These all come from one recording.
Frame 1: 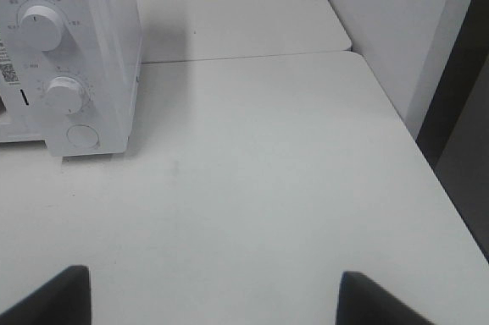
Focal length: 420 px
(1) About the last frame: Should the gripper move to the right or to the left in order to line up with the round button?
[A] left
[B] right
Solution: [A]
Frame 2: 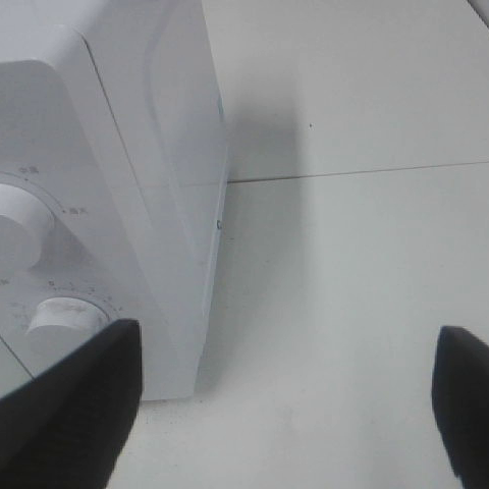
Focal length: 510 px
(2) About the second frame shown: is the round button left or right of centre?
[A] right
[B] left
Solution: [B]
